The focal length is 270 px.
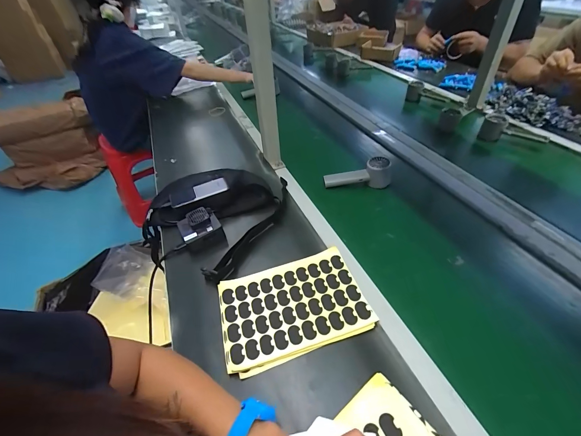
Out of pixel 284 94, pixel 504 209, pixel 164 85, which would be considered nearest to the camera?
pixel 504 209

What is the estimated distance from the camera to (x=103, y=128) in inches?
54.78

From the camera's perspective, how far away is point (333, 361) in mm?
389

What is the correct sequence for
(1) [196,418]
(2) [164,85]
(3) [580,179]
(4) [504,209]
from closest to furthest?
(1) [196,418], (4) [504,209], (3) [580,179], (2) [164,85]

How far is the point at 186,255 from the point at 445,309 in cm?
51.5

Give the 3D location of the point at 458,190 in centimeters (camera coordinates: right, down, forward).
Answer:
(38.2, -6.2, 62.6)

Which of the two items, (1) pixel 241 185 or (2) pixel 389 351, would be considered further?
(1) pixel 241 185

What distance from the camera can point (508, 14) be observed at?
0.776 meters

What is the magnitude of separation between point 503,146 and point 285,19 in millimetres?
2264

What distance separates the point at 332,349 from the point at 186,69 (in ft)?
3.887

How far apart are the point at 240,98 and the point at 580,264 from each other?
1166 millimetres

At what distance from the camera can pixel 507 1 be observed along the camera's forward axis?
30.71 inches

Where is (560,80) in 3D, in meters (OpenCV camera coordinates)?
(0.842, -0.430, 0.858)

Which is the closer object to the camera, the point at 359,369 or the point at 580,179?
the point at 359,369

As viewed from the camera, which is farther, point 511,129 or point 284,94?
point 284,94

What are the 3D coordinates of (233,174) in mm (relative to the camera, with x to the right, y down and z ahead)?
(-141, -106, 680)

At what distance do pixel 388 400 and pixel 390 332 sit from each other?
9.3 cm

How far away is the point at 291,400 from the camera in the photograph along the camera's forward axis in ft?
1.190

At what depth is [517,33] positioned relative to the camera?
49.46 inches

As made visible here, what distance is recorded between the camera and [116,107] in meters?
1.257

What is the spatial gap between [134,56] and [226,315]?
3.815 feet

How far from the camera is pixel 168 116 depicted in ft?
3.973

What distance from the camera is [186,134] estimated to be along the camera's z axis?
1.172m
